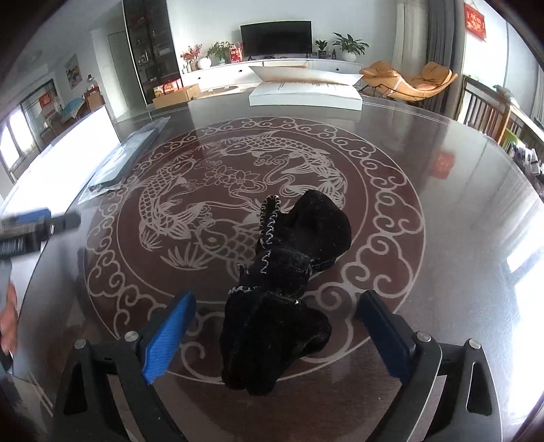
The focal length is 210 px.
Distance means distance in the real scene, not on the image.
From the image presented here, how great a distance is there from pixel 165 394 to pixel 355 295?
13.7 cm

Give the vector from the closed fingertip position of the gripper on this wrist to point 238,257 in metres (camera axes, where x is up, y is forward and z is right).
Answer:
(0.019, 0.016, -0.027)

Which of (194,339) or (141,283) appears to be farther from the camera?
(141,283)

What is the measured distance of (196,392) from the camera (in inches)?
3.49

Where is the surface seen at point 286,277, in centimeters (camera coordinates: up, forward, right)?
(-2.0, 8.9, 0.5)

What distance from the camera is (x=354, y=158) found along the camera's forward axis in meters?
0.211

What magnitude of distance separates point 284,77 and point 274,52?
265.9cm

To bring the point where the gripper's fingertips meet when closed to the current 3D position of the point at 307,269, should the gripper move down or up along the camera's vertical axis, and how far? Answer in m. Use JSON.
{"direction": "up", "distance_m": 0.019}

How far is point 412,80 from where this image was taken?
51.01 inches

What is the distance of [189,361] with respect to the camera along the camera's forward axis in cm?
10.1

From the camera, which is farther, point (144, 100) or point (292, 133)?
point (144, 100)

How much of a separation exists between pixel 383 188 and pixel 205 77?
3.151m

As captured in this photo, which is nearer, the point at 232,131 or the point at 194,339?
the point at 194,339

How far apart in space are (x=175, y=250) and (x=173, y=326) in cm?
8.5

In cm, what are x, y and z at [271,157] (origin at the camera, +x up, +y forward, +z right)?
(8.3, 22.0, -0.4)

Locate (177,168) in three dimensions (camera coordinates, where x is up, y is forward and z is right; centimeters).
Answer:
(7.9, 22.8, -11.8)

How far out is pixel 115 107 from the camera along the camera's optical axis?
7.762ft

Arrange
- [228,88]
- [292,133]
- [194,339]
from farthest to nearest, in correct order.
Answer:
[228,88]
[292,133]
[194,339]

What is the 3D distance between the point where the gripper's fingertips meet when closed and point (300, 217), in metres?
0.049

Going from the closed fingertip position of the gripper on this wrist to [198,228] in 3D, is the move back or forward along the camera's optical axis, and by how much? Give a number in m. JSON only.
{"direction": "forward", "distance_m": 0.035}

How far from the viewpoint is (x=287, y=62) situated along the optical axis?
198.3 cm

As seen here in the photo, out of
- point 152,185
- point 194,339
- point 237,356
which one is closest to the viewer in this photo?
point 237,356

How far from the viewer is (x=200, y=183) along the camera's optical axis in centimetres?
20.2

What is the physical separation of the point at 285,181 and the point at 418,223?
0.421 ft

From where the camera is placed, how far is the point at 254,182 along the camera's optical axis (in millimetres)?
195

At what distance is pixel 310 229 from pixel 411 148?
0.773 feet

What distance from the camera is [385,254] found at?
0.136m
